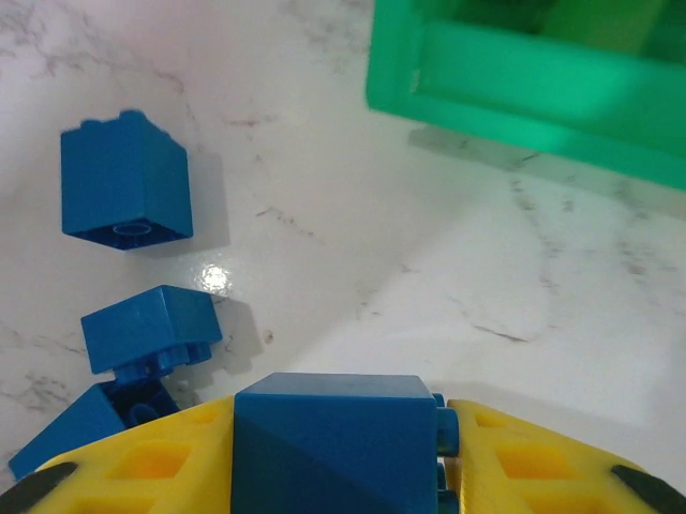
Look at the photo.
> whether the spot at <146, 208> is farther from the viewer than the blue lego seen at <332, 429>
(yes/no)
Yes.
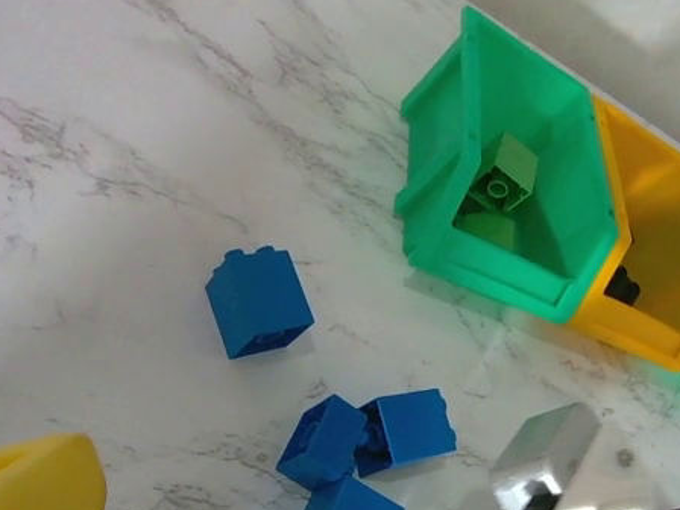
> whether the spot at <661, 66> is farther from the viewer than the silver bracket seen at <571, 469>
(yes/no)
Yes.
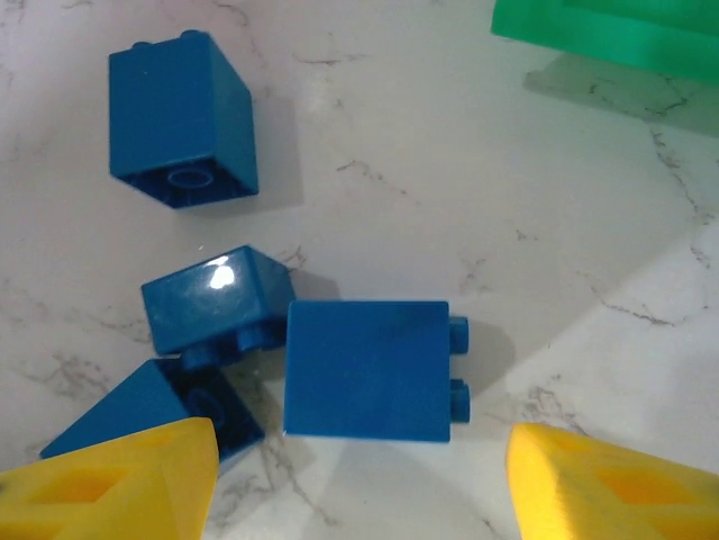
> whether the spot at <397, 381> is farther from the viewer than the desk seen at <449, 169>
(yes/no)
No.
